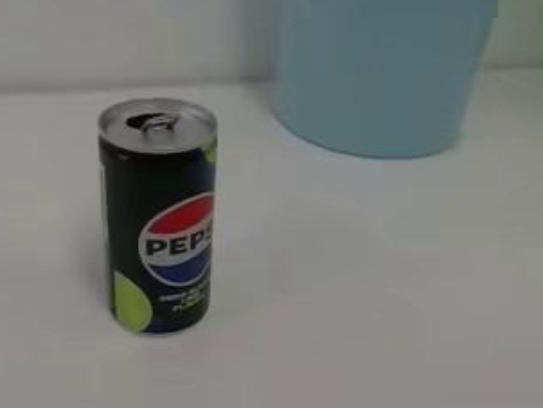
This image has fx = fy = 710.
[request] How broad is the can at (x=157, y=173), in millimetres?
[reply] Roughly 50 millimetres
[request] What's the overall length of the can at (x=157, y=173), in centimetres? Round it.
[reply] Roughly 11 centimetres
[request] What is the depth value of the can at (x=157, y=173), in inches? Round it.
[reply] Roughly 12 inches
